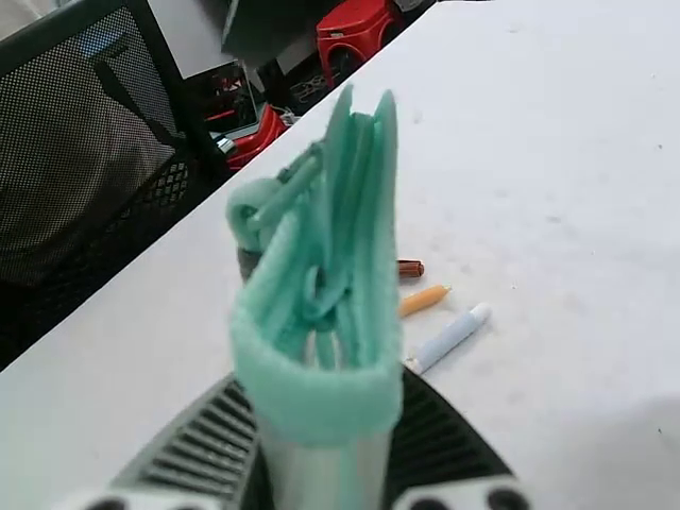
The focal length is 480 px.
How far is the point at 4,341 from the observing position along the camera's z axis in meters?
0.75

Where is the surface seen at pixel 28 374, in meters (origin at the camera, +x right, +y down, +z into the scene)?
(-0.301, 0.114, 0.463)

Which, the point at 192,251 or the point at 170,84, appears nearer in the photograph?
the point at 192,251

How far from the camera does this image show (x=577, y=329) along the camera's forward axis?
0.970 feet

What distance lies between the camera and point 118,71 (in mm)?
764

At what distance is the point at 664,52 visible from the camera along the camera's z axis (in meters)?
0.46

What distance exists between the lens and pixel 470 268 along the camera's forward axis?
0.36 meters

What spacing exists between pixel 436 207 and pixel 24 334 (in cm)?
69.8

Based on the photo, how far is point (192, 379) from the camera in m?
0.38

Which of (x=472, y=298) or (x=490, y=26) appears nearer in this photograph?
(x=472, y=298)

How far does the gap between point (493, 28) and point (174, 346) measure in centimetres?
54.5

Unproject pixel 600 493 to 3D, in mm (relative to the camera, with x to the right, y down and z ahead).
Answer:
(126, 115, 232)

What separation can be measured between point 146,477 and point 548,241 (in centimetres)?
32.8

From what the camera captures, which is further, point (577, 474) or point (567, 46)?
point (567, 46)

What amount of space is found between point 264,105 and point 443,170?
1321 millimetres

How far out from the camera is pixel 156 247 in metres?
0.54

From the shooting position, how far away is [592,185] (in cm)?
37.2
